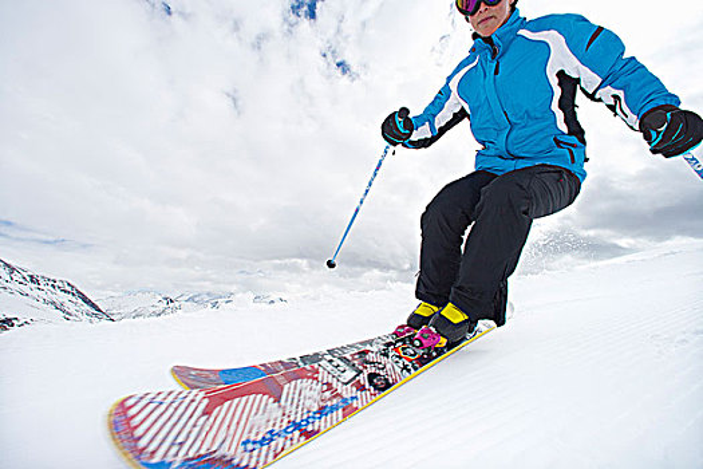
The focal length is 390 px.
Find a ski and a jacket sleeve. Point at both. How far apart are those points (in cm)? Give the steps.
Ski: at (260, 369), depth ~ 127.6 cm
Jacket sleeve: at (609, 70), depth ~ 126.0 cm
Offset in the image plane ~ 148.6 cm
Depth offset = 127.6 - 126.0 = 1.6 cm
Total distance = sqrt(offset in the image plane**2 + depth offset**2) = sqrt(148.6**2 + 1.6**2) = 148.6 cm
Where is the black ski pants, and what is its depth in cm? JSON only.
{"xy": [486, 235], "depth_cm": 121.1}
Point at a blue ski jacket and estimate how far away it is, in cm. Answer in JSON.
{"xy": [537, 93], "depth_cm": 137.2}
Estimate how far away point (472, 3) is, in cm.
145.6
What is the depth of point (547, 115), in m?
1.371
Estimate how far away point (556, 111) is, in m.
1.365
